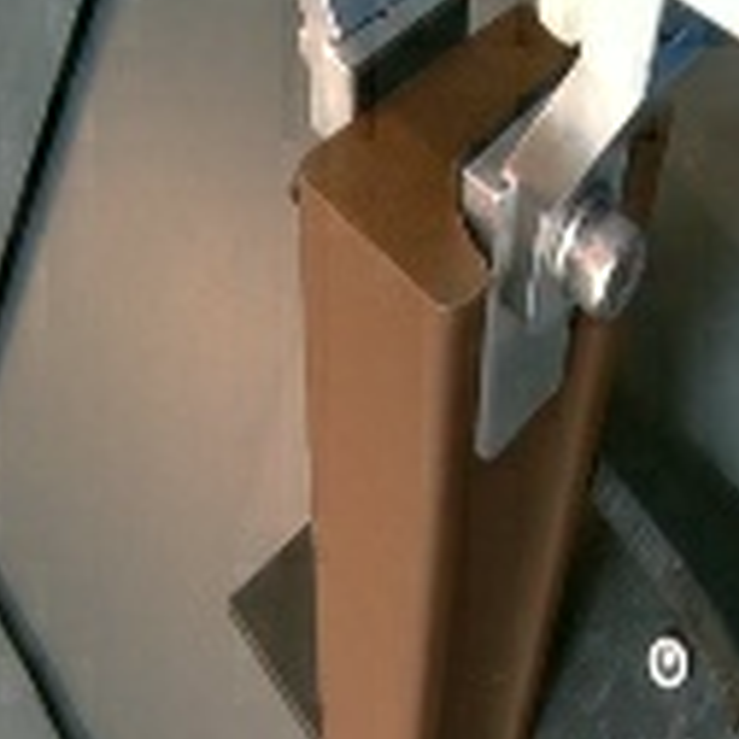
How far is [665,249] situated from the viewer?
0.739ft

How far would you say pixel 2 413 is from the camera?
15.37 inches

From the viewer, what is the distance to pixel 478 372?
0.418 feet

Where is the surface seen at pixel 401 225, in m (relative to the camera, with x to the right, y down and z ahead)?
(0.004, -0.014, 0.124)

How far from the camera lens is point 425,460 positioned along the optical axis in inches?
5.28

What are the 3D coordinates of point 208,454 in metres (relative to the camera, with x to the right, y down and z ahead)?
(-0.055, 0.023, 0.319)

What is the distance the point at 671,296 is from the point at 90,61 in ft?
0.75

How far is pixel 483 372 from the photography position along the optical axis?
0.13 meters

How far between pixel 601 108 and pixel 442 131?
2.5 cm

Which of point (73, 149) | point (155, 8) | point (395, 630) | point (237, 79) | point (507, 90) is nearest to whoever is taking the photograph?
point (507, 90)

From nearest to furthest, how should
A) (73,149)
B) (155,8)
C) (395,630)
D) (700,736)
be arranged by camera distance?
(395,630)
(700,736)
(155,8)
(73,149)

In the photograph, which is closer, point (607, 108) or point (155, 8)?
point (607, 108)

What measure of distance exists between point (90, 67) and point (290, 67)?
97mm

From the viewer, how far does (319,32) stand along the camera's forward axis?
5.34 inches

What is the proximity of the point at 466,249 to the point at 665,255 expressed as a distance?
0.12 m

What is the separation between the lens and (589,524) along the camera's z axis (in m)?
0.23

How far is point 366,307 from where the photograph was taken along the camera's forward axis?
13.0 centimetres

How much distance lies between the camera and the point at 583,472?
171mm

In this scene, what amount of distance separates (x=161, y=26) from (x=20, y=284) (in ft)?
0.35

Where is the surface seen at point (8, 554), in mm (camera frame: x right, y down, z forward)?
(-153, 60, 391)

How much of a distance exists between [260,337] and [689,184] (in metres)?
0.14

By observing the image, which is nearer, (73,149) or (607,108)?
(607,108)

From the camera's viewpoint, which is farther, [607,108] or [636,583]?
[636,583]
